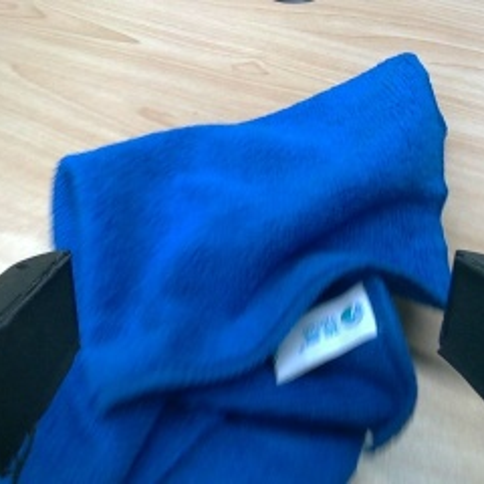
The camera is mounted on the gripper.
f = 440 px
**Question:** What is the length of the small white label at its widest or tallest, whichever is longer? Roughly is fine. Answer in a sentence.
**Answer:** A ruler laid along the small white label would read about 0.03 meters.

**Question:** Give me the range from the camera to the blue cloth. Roughly is fine. Answer in a sentence.
**Answer:** The blue cloth lies at roughly 0.14 meters from the camera.

**Question:** Camera distance of the small white label? Roughly is fine. Answer in a sentence.
**Answer:** The small white label has a depth from the camera of 0.13 meters.

